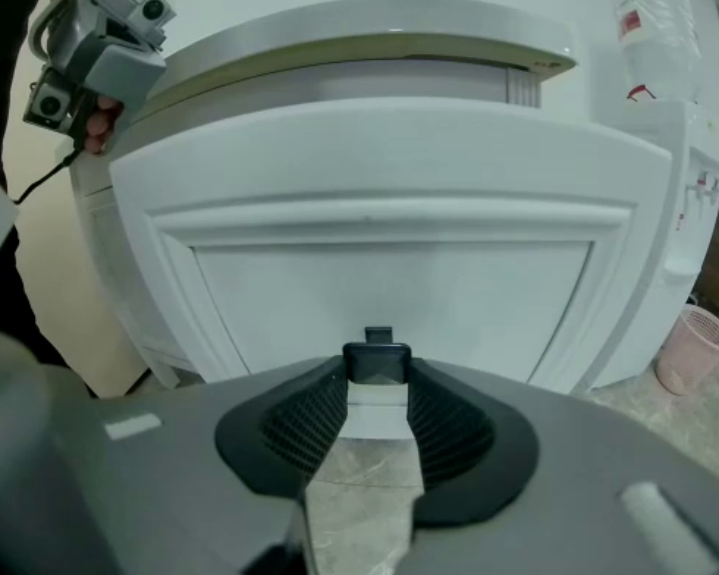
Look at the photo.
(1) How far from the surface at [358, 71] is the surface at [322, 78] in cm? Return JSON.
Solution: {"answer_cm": 4.4}
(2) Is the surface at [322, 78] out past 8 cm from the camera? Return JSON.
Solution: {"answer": true}
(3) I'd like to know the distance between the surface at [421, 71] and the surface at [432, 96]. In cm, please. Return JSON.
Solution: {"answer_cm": 3.2}
